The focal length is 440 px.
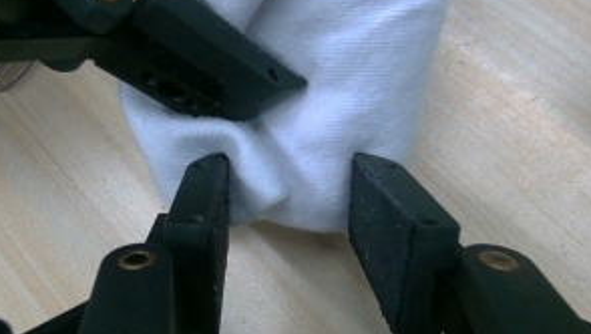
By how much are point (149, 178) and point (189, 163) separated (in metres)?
0.053

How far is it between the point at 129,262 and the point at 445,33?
0.350ft

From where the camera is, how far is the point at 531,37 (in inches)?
4.92

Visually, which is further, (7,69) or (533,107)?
(7,69)

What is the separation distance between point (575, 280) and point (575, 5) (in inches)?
2.86

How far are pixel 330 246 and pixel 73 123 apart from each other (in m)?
0.094

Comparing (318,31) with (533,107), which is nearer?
(318,31)

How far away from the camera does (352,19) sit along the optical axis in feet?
0.304

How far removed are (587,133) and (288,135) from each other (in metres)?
0.080

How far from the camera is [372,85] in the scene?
0.094m

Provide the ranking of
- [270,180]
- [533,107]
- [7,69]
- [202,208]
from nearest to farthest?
1. [202,208]
2. [270,180]
3. [533,107]
4. [7,69]

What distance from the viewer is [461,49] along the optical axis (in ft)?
0.417

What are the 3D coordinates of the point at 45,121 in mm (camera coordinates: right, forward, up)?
(-87, 143, 16)

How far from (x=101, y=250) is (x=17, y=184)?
40 mm

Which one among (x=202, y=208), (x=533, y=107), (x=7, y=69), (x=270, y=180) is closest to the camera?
(x=202, y=208)

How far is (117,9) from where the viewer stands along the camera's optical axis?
0.232 ft

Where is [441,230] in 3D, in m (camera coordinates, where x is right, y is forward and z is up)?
(0.022, 0.070, -0.010)

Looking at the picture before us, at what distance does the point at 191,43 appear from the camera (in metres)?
0.073

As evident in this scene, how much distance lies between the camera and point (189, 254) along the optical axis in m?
0.069

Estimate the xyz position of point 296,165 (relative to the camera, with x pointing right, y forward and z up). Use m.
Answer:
(0.000, 0.098, 0.000)

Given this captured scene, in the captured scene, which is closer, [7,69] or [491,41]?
[491,41]

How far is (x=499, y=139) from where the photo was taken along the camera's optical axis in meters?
0.123

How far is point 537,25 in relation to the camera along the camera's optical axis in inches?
4.92
